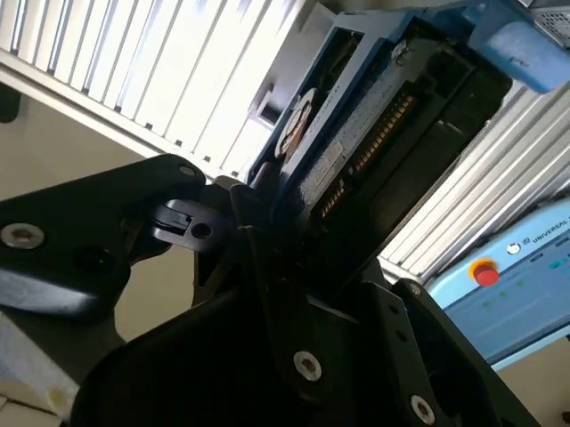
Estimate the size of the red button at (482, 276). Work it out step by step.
Physical size: about 2.9 cm
Opposite edges: (475, 280), (495, 270)
Size in the image = sqrt((495 - 475)^2 + (280 - 270)^2) = 22 px
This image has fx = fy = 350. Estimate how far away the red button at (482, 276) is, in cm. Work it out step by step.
Depth = focal length * physical size / size in the image = 350 * 2.9 / 22 = 46.1 cm
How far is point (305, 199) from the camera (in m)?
0.111
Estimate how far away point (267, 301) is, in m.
0.075
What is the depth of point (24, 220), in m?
0.068
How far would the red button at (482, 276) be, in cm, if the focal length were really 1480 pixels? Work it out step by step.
Depth = focal length * physical size / size in the image = 1480 * 2.9 / 22 = 195.1 cm
